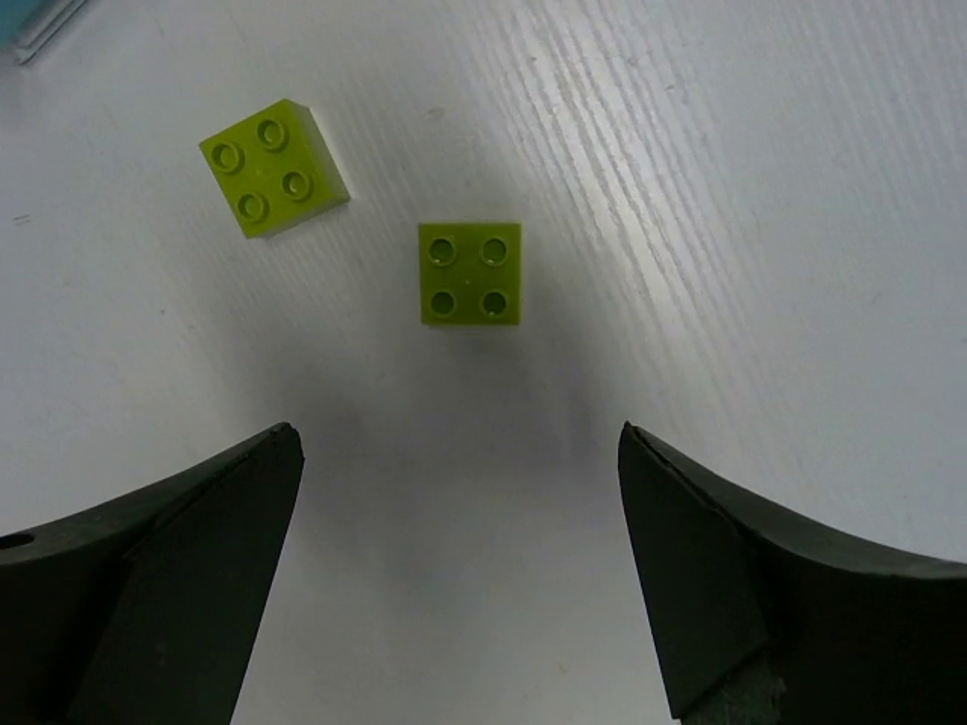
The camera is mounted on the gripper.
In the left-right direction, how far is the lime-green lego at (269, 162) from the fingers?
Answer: left 0.059 meters
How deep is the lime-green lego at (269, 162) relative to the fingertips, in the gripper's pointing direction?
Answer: 0.080 meters
